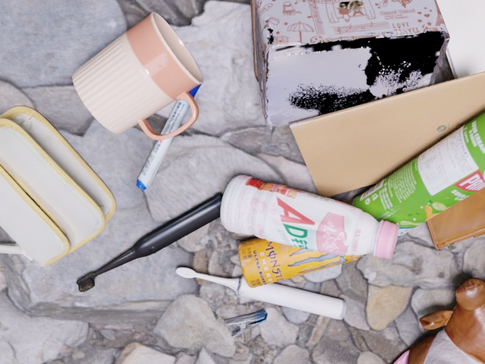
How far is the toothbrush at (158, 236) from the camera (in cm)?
75.7
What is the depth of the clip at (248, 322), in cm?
81.4
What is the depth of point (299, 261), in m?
0.73
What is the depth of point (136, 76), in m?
0.62
